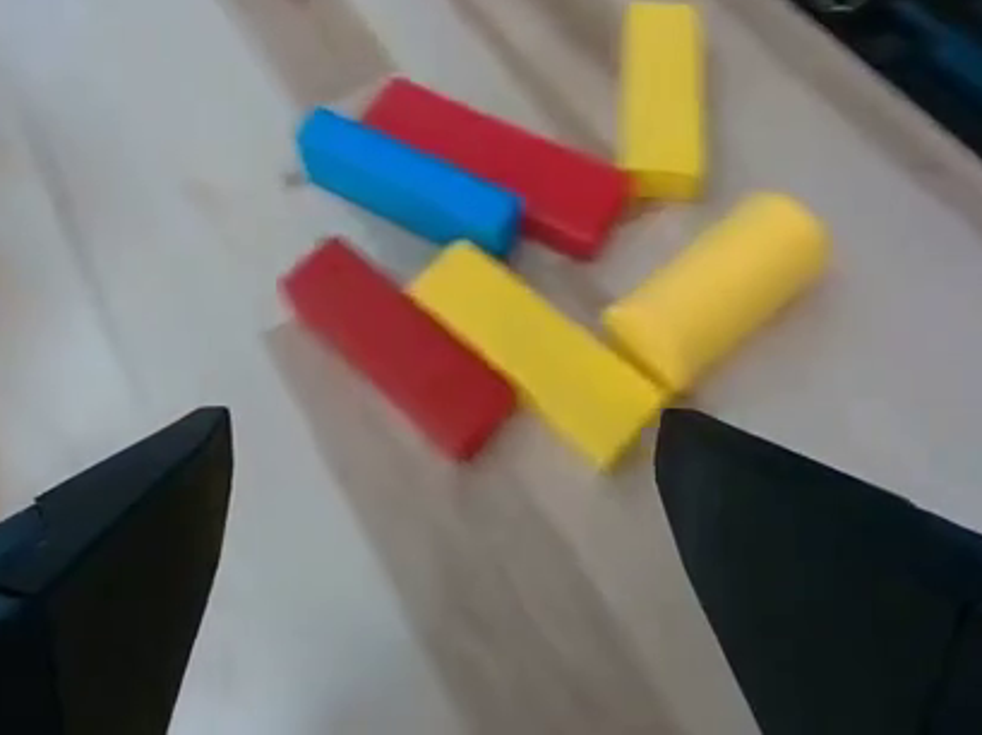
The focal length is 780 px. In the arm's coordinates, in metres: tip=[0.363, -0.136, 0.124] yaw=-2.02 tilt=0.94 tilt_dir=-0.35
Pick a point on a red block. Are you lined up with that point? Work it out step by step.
Red block: pixel (397, 342)
Going straight down, the gripper lands at: (480, 618)
Offset right in the image ~ -0.018 m
Offset up in the image ~ 0.071 m
Image right, in the arm's axes = (cos(yaw), sin(yaw)) = (cos(-2.02), sin(-2.02)) = (-0.434, -0.901)
Image up, in the arm's axes = (-sin(yaw), cos(yaw)) = (0.901, -0.434)
Move = offset right * image right + offset up * image up = -0.018 * (-0.434, -0.901) + 0.071 * (0.901, -0.434) = (0.072, -0.015) m
Target = tip + move = (0.363, -0.136) + (0.072, -0.015) = (0.435, -0.151) m
Distance to move = sqrt(0.072**2 + (-0.015)**2) = 0.074 m
Lined up (within 0.02 m)? 0.074 >= 0.02, so no
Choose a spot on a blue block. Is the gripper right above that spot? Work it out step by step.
Blue block: pixel (409, 176)
Going straight down, the gripper lands at: (480, 618)
Offset right in the image ~ -0.011 m
Offset up in the image ~ 0.122 m
Image right, in the arm's axes = (cos(yaw), sin(yaw)) = (cos(-2.02), sin(-2.02)) = (-0.434, -0.901)
Image up, in the arm's axes = (-sin(yaw), cos(yaw)) = (0.901, -0.434)
Move = offset right * image right + offset up * image up = -0.011 * (-0.434, -0.901) + 0.122 * (0.901, -0.434) = (0.115, -0.043) m
Target = tip + move = (0.363, -0.136) + (0.115, -0.043) = (0.478, -0.179) m
Distance to move = sqrt(0.115**2 + (-0.043)**2) = 0.123 m
Lined up (within 0.02 m)? 0.123 >= 0.02, so no
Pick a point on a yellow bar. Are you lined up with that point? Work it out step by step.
Yellow bar: pixel (536, 351)
Going straight down, the gripper lands at: (480, 618)
Offset right in the image ~ 0.022 m
Offset up in the image ~ 0.066 m
Image right, in the arm's axes = (cos(yaw), sin(yaw)) = (cos(-2.02), sin(-2.02)) = (-0.434, -0.901)
Image up, in the arm's axes = (-sin(yaw), cos(yaw)) = (0.901, -0.434)
Move = offset right * image right + offset up * image up = 0.022 * (-0.434, -0.901) + 0.066 * (0.901, -0.434) = (0.050, -0.048) m
Target = tip + move = (0.363, -0.136) + (0.050, -0.048) = (0.413, -0.184) m
Distance to move = sqrt(0.050**2 + (-0.048)**2) = 0.069 m
Lined up (within 0.02 m)? 0.069 >= 0.02, so no
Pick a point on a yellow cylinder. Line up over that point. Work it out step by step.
Yellow cylinder: pixel (714, 291)
Going straight down, the gripper lands at: (480, 618)
Offset right in the image ~ 0.069 m
Offset up in the image ~ 0.074 m
Image right, in the arm's axes = (cos(yaw), sin(yaw)) = (cos(-2.02), sin(-2.02)) = (-0.434, -0.901)
Image up, in the arm's axes = (-sin(yaw), cos(yaw)) = (0.901, -0.434)
Move = offset right * image right + offset up * image up = 0.069 * (-0.434, -0.901) + 0.074 * (0.901, -0.434) = (0.037, -0.094) m
Target = tip + move = (0.363, -0.136) + (0.037, -0.094) = (0.400, -0.230) m
Distance to move = sqrt(0.037**2 + (-0.094)**2) = 0.101 m
Lined up before moving (within 0.02 m)? 0.101 >= 0.02, so no
